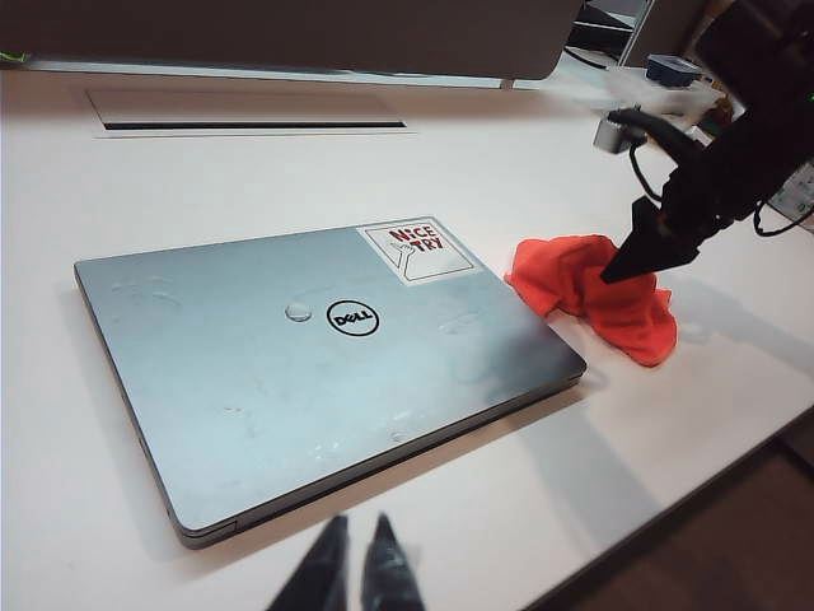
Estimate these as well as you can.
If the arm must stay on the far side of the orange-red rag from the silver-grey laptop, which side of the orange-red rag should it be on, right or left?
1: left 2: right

2

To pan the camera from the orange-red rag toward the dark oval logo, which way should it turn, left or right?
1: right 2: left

2

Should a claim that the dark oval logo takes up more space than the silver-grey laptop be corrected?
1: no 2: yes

2

